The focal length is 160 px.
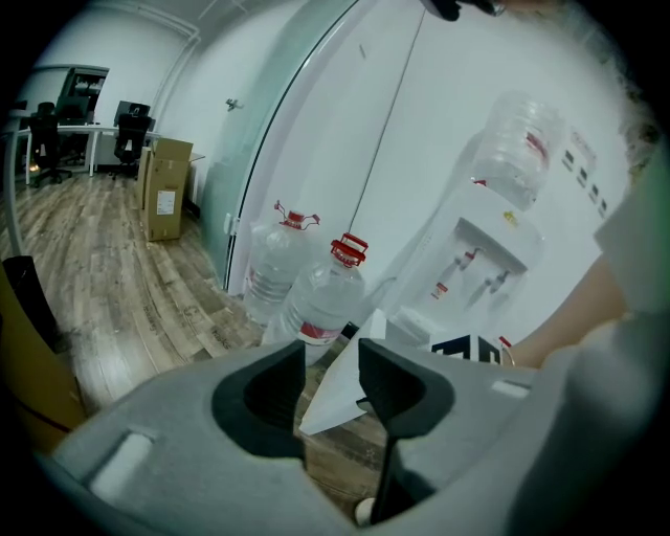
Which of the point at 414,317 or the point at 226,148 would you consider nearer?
the point at 414,317

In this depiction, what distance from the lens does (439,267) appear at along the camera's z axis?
0.385 metres

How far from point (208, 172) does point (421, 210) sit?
158.7 cm

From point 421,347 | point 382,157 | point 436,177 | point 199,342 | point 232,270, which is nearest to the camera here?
point 421,347

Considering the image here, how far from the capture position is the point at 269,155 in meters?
0.507

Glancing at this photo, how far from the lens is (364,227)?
26.89 inches

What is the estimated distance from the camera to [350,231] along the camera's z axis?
712mm

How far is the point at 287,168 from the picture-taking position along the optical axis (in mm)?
603

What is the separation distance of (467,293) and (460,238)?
0.161m

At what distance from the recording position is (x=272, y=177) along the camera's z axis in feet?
1.887

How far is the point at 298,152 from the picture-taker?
0.596 meters

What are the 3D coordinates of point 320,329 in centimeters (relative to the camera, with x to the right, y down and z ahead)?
(-4.5, 22.2, 51.5)

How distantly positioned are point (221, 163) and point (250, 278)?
87.9cm

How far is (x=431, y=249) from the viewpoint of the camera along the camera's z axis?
36.6 cm

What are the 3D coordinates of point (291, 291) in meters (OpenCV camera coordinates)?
(-0.157, 0.100, 0.567)

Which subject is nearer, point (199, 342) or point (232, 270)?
point (199, 342)

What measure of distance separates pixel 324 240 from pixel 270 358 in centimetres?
71.2
